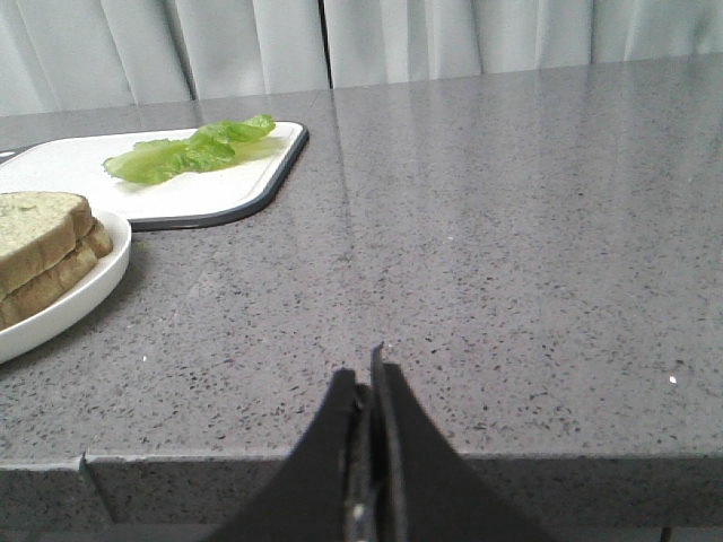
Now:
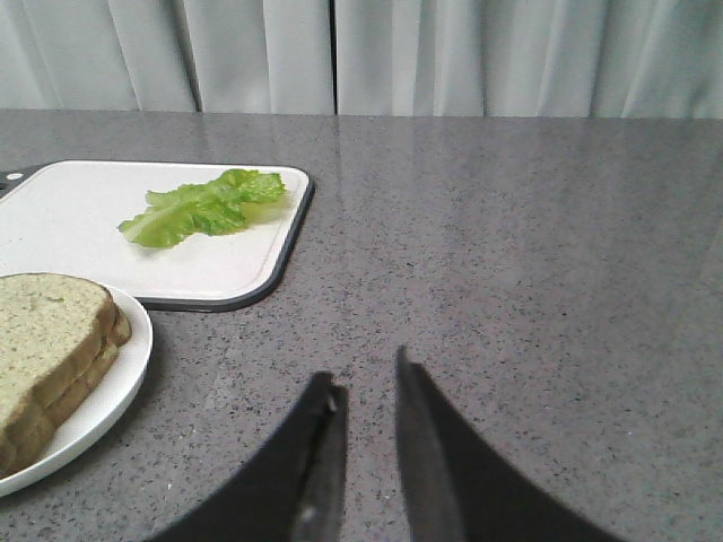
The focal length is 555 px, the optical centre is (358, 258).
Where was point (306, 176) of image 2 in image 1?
[300, 126]
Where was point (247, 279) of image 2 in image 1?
[237, 197]
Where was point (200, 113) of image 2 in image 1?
[195, 100]
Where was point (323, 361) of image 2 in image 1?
[318, 252]
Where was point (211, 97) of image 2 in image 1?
[205, 84]
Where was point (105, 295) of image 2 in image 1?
[80, 200]
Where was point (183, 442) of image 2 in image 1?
[163, 323]
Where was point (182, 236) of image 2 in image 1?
[170, 175]
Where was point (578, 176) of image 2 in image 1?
[584, 102]
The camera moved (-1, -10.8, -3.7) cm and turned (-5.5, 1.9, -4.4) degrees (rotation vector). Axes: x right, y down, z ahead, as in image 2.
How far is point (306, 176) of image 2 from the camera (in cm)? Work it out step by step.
Same point in image 1: (300, 126)
Lens distortion: small
Without the rotation = (300, 126) rotated by (5.5, -1.9, 4.4) degrees = (292, 63)
Disparity in y = 63 - 176 = -113 px
Pixels from centre = 63 - 258 = -195 px
Depth = (focal length · move down - pixels from centre · move ahead) / disparity = (555 · (-10.8) - (-195) · (-3.7)) / (-113) = (-5994 - 721.5) / (-113) = -6715.5 / (-113) = 59.4 cm
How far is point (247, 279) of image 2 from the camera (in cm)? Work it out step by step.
Same point in image 1: (237, 197)
Lens distortion: small
Without the rotation = (237, 197) rotated by (5.5, -1.9, 4.4) degrees = (223, 132)
Disparity in y = 132 - 279 = -147 px
Pixels from centre = 132 - 258 = -126 px
Depth = (focal length · move down - pixels from centre · move ahead) / disparity = (555 · (-10.8) - (-126) · (-3.7)) / (-147) = (-5994 - 466.2) / (-147) = -6460.2 / (-147) = 43.9 cm
